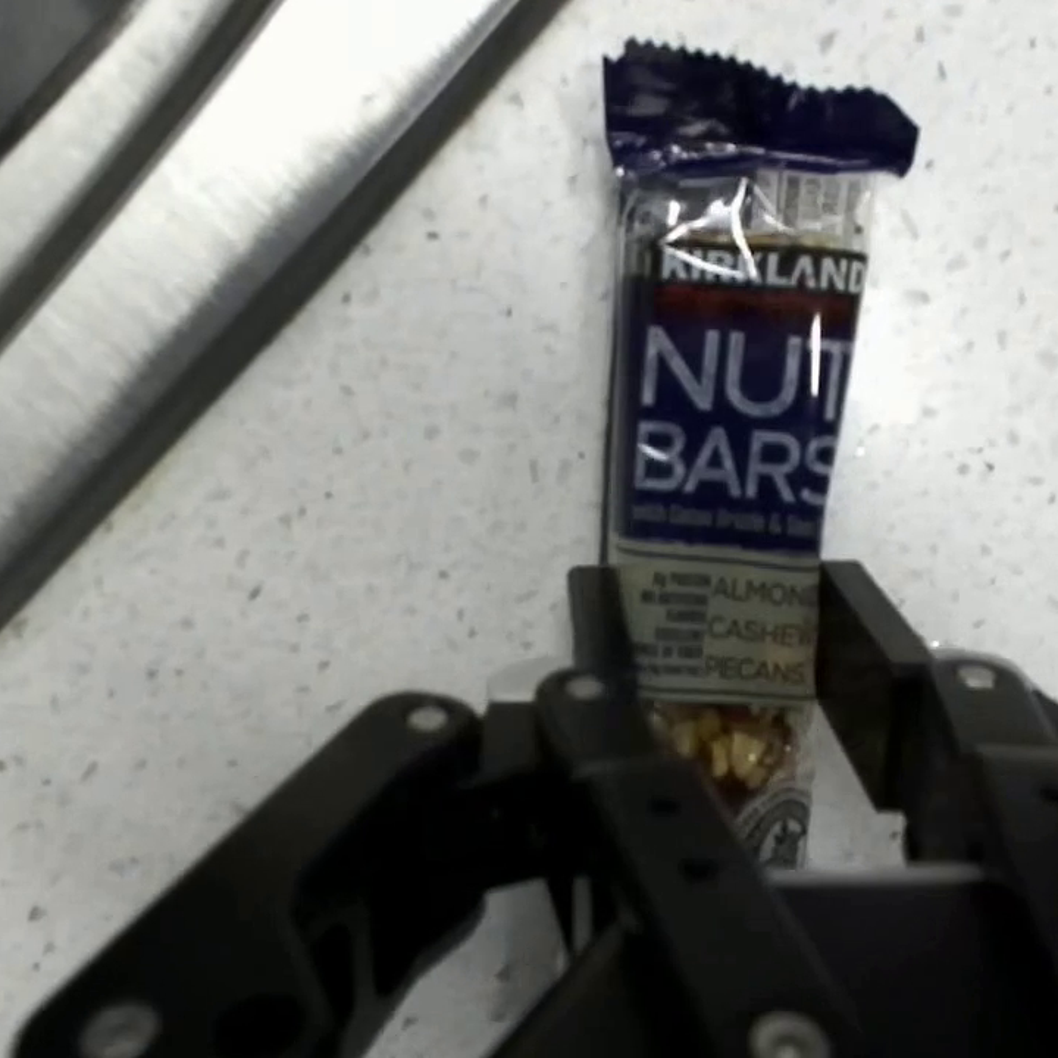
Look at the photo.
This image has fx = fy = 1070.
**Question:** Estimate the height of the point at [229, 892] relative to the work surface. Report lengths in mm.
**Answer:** 92 mm

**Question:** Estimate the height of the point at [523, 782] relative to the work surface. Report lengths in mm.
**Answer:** 64 mm

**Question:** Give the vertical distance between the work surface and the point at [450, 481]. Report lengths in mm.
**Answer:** 0 mm

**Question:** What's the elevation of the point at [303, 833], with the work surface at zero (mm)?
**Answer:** 84 mm

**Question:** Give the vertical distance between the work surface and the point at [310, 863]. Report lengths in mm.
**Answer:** 88 mm

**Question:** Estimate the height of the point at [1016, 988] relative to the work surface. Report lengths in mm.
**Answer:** 106 mm

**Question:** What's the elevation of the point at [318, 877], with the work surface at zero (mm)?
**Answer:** 88 mm

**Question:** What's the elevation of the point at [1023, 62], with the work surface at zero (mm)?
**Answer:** 0 mm

